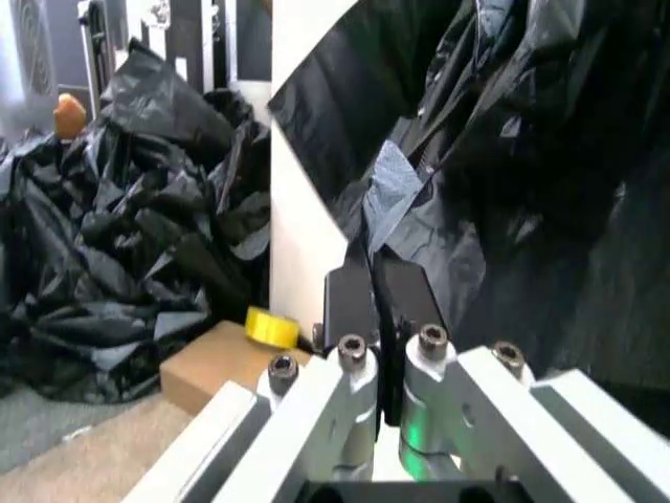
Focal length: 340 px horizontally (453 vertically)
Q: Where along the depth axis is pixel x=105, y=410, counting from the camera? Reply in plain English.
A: I'd say 64.6 cm.
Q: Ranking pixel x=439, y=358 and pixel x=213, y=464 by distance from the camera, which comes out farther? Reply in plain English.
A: It would be pixel x=439, y=358.
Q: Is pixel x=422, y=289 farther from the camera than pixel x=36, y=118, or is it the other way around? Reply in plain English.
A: Pixel x=36, y=118 sits farther back.
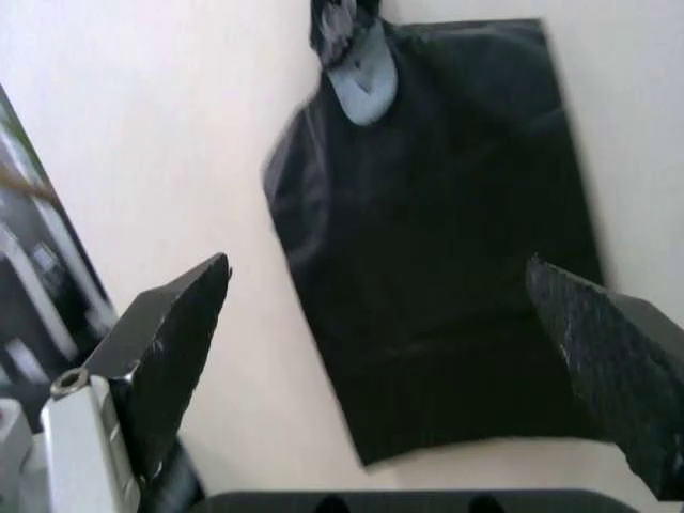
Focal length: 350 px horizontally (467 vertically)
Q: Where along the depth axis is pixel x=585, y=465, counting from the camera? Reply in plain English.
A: I'd say 40.2 cm.
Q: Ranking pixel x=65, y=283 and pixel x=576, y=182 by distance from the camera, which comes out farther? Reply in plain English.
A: It would be pixel x=65, y=283.
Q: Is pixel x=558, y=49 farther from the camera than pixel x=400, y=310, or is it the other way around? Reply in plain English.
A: Pixel x=400, y=310 sits farther back.
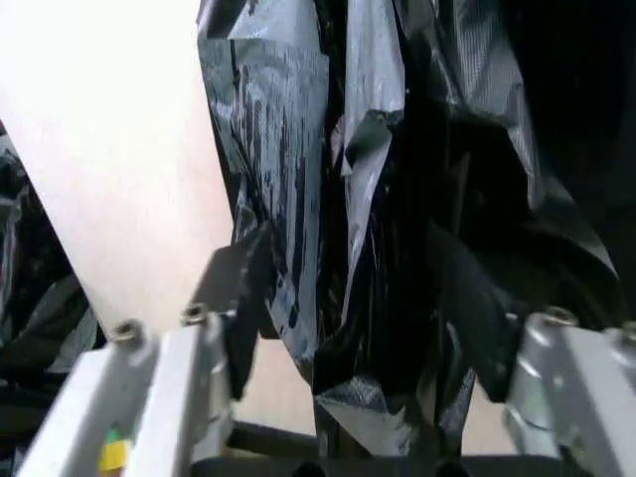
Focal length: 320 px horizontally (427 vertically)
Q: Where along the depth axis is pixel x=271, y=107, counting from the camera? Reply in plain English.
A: I'd say 12.8 cm.
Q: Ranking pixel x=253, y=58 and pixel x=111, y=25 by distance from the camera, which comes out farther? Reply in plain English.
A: It would be pixel x=111, y=25.
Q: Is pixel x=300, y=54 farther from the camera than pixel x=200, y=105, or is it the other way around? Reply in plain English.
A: Pixel x=200, y=105 sits farther back.
